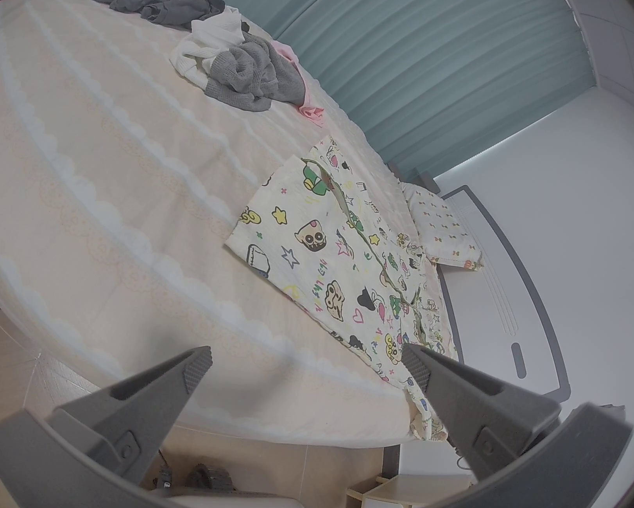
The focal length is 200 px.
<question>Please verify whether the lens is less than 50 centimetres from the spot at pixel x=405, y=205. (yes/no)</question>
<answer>No.</answer>
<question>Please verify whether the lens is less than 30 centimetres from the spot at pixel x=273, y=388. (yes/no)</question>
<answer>Yes.</answer>
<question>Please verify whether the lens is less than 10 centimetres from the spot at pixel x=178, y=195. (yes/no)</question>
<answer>No.</answer>
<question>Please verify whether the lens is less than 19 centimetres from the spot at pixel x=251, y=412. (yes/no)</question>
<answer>Yes.</answer>
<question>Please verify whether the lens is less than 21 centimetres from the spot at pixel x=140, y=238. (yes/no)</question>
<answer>Yes.</answer>
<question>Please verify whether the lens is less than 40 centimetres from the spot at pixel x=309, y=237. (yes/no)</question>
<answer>Yes.</answer>
